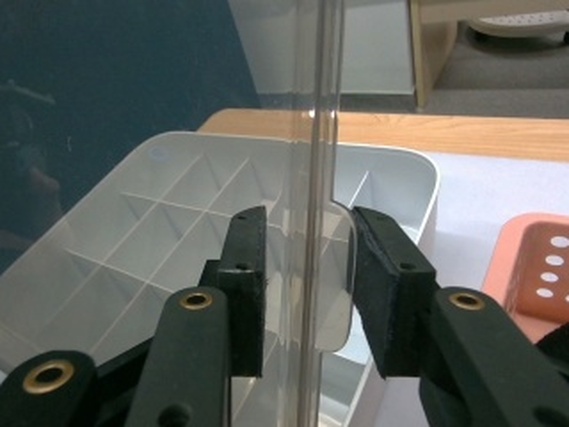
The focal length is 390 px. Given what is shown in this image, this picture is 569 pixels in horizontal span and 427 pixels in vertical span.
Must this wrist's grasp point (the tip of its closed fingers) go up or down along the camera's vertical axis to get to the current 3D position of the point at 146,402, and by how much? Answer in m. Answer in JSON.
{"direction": "down", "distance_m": 0.017}

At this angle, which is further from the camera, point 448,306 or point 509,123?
point 509,123

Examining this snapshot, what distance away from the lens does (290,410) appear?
99 millimetres

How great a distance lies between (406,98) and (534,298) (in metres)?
1.380

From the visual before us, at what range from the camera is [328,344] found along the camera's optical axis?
0.331 ft

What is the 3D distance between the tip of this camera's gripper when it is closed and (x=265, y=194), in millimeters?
58

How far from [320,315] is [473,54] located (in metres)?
1.878

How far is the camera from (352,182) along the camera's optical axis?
334 millimetres

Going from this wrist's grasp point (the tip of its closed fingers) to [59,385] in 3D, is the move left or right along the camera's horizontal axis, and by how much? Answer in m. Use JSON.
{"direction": "left", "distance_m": 0.038}

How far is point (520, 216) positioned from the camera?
0.699 feet

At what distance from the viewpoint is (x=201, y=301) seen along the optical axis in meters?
0.069

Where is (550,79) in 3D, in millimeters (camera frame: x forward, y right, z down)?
(1384, 944, -477)

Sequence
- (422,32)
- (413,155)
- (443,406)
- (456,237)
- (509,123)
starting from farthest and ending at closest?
(422,32) > (509,123) > (456,237) > (413,155) > (443,406)

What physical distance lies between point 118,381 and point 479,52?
6.336 feet

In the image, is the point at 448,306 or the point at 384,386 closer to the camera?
the point at 448,306

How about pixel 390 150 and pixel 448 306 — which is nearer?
pixel 448 306

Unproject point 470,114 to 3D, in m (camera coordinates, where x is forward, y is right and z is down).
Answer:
(1.370, 0.654, -0.348)

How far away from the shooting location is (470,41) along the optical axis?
5.673 ft

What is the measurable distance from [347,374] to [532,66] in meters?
1.665

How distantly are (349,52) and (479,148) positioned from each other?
1.165m

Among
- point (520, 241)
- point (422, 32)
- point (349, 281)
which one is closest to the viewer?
point (349, 281)

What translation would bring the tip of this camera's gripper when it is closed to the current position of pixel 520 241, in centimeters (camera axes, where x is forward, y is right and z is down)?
(9.0, 11.6, 0.8)

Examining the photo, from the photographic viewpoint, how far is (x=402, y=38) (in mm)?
1333

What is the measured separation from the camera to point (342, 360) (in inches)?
8.50

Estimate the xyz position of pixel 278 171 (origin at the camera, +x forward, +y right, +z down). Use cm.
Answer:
(16.8, -0.3, -1.8)

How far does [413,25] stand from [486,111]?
39.1cm

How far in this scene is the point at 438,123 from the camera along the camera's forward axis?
0.456 metres
